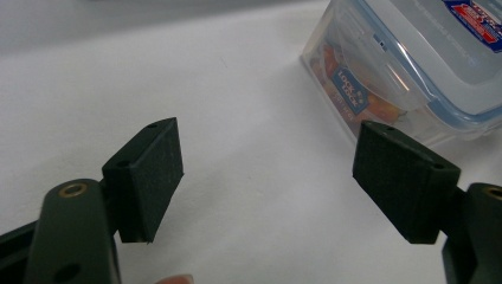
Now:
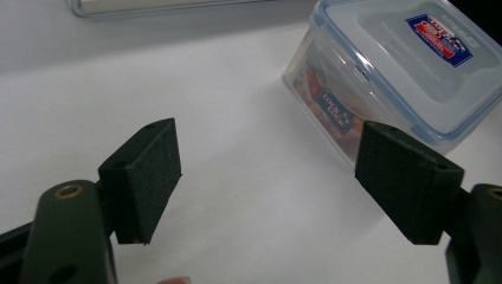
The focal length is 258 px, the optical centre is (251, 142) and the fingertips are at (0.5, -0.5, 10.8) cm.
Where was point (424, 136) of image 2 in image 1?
[449, 118]
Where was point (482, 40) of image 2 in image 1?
out of view
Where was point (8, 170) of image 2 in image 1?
[12, 168]
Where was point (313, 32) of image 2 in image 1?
[334, 4]
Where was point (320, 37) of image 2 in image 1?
[339, 5]
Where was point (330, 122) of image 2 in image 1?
[344, 103]
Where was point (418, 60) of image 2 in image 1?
[450, 39]
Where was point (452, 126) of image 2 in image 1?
[483, 107]
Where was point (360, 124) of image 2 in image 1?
[375, 104]
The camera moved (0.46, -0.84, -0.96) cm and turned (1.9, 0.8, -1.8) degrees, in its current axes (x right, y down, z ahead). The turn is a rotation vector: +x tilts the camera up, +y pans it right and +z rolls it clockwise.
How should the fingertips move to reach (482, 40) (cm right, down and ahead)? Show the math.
Match in image 1: out of view, so can't triangulate
Estimated depth ≈ 23.3 cm
Right of the camera ≈ 21.1 cm
Down from the camera ≈ -9.3 cm
Offset = (right, down, depth) − fingertips = (21.1, -9.3, 23.3) − (0.5, -0.5, 10.8) = (20.6, -8.8, 12.5) cm
Between the fingers? no
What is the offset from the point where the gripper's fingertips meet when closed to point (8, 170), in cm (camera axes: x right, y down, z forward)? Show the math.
Match in image 1: (12, 168)
Lens distortion: small
Corrected for the turn = (12, 168) rotated by (-1.9, -0.8, 1.8) degrees = (4, 169)
Parallax in x = 4 − 8 = -4 px, too small to triangulate
Estimated depth ≈ 12.7 cm
Right of the camera = (x − centre x) × depth ÷ focal length = (8 − 251) × 12.7 ÷ 258 = -12.0 cm
Down from the camera = (y − centre y) × depth ÷ focal length = (170 − 142) × 12.7 ÷ 258 = 1.4 cm
Offset = (right, down, depth) − fingertips = (-12.0, 1.4, 12.7) − (0.5, -0.5, 10.8) = (-12.5, 1.9, 1.9) cm
Between the fingers? no
